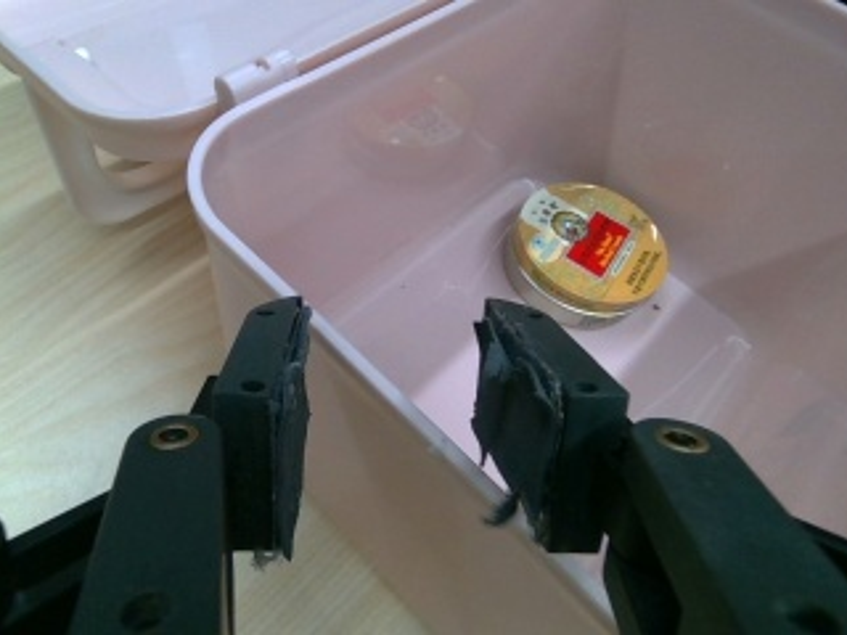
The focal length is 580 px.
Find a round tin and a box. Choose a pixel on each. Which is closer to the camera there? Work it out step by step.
Round tin: pixel (586, 247), depth ≈ 25.6 cm
Box: pixel (718, 107), depth ≈ 22.7 cm
Compare the depths: 22.7 < 25.6
Closer: box
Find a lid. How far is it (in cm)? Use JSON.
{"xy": [131, 56], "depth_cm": 19.6}
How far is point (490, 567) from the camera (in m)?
0.099
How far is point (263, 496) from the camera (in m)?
0.074
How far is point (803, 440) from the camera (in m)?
0.242
